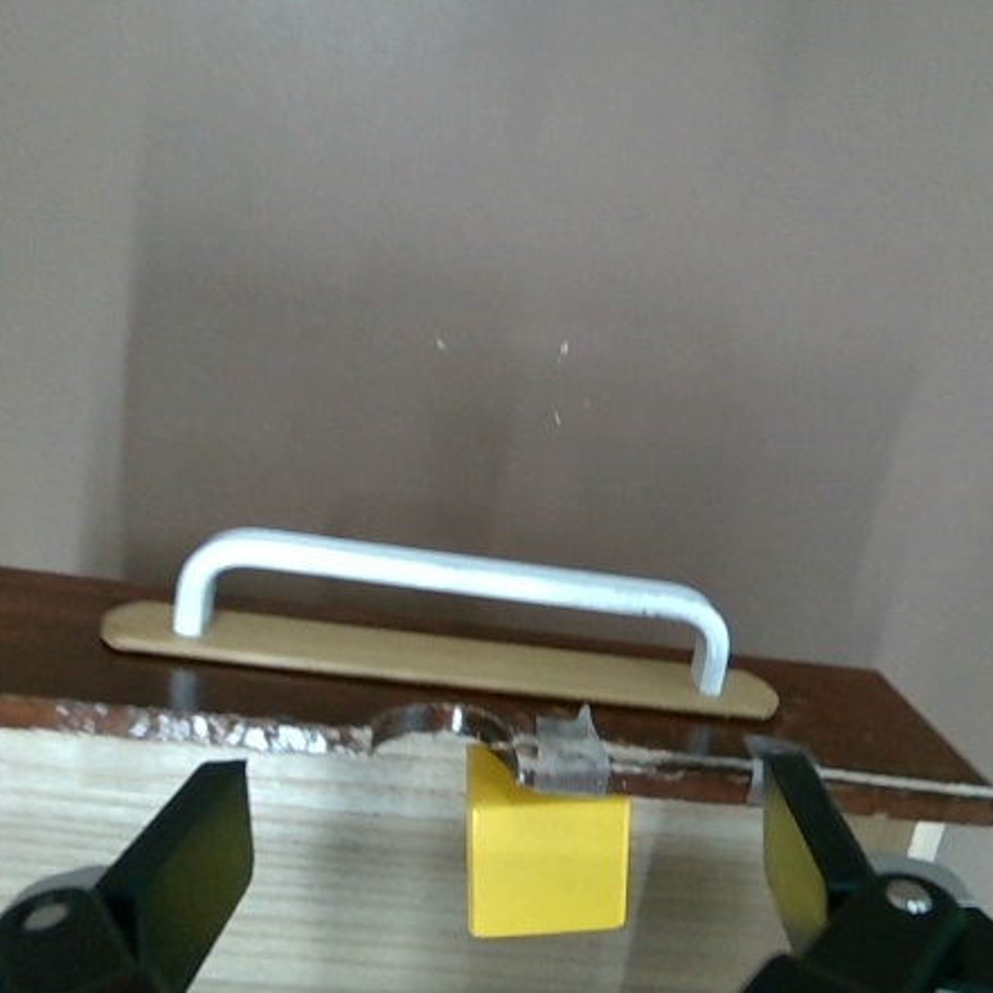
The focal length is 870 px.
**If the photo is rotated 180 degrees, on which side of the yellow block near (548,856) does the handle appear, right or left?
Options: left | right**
right

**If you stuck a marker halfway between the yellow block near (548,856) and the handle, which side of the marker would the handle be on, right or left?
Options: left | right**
left

